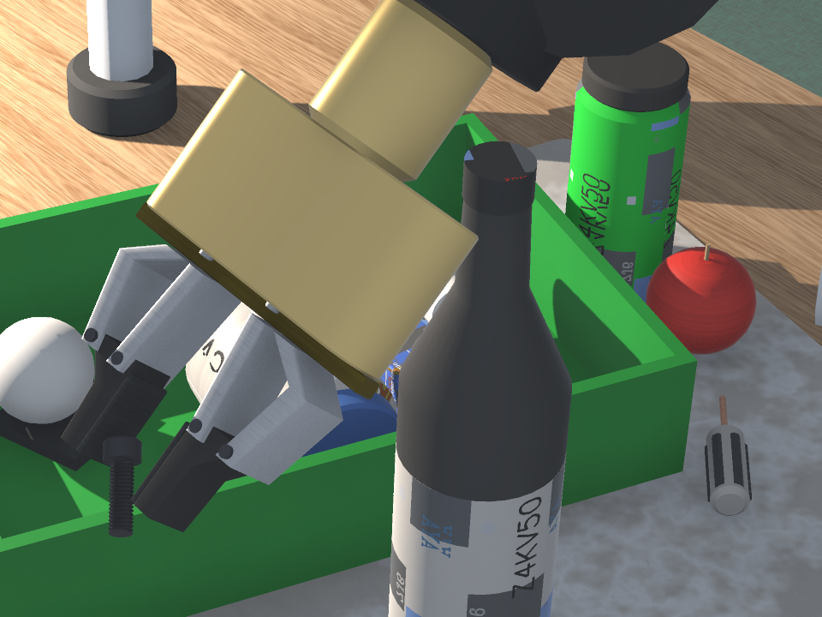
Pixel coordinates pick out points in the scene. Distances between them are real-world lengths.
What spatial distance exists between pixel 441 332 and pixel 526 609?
0.149 m

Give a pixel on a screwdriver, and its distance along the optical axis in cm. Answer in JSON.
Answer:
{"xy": [727, 467], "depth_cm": 129.9}

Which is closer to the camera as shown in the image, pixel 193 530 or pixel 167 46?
pixel 193 530

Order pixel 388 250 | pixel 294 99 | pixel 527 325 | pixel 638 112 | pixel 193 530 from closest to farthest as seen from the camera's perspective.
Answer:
1. pixel 388 250
2. pixel 527 325
3. pixel 193 530
4. pixel 638 112
5. pixel 294 99

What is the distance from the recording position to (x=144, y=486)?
0.775 meters

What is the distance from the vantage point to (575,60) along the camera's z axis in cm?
167.5

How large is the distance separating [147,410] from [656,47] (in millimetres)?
651

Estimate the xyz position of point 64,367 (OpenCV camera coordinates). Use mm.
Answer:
(-180, 31, 1291)

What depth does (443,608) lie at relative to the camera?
1.115m

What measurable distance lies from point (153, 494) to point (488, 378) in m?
0.298

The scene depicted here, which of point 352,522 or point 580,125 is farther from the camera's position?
point 580,125

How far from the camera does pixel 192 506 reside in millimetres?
780

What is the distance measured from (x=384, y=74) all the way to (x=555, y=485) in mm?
368

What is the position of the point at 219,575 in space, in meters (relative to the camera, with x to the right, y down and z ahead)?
(-0.094, 0.131, 1.219)

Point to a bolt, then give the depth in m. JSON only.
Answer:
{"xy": [122, 480], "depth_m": 0.789}

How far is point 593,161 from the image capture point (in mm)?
1385

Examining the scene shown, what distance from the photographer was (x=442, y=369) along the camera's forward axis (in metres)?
1.053

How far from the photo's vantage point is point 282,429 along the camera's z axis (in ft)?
2.483

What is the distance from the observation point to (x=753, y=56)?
332.3cm
